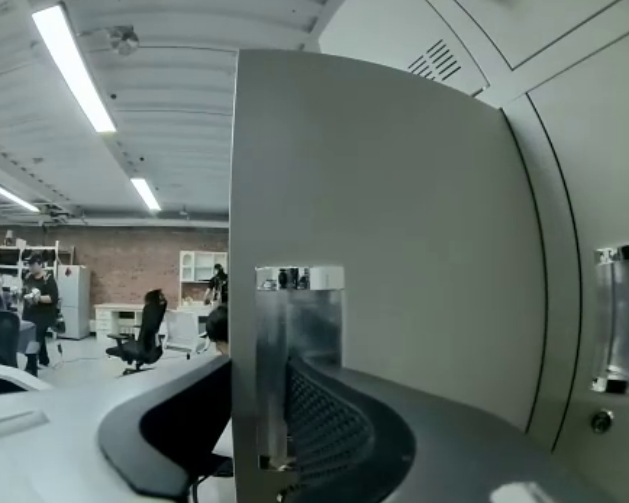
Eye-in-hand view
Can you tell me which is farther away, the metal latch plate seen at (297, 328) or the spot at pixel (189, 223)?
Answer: The spot at pixel (189, 223) sits farther back.
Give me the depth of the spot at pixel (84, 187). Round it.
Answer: Roughly 2.3 m.
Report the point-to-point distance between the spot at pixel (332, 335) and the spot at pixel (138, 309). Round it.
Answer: Around 5.0 m.
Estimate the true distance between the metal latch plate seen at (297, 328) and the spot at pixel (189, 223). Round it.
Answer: Roughly 4.8 m in a straight line.
